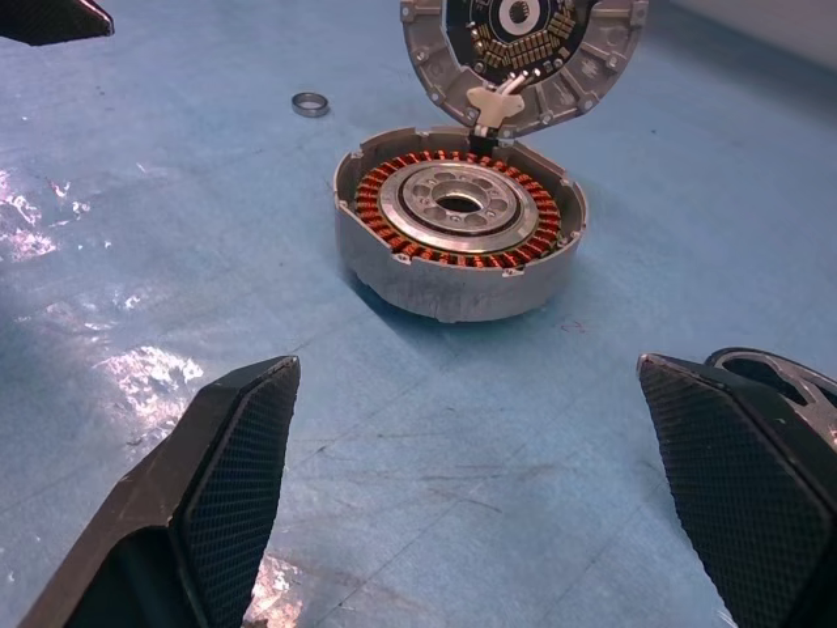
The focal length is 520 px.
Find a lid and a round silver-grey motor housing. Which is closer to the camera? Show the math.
Lid: at (515, 68), depth ~ 21.4 cm
Round silver-grey motor housing: at (437, 288), depth ~ 17.7 cm
Depths: 17.7 < 21.4
Answer: round silver-grey motor housing
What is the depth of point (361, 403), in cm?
17.0
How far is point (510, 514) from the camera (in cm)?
15.3
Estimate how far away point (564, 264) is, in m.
0.191
